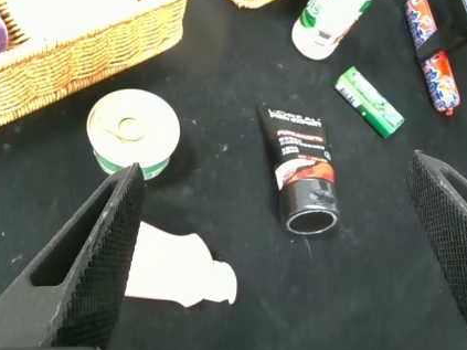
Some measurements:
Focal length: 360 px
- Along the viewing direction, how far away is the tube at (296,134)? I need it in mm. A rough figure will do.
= 321
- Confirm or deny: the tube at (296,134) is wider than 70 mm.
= no
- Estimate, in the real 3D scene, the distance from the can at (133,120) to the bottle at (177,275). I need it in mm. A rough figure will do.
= 118
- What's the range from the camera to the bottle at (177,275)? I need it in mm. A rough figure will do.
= 243
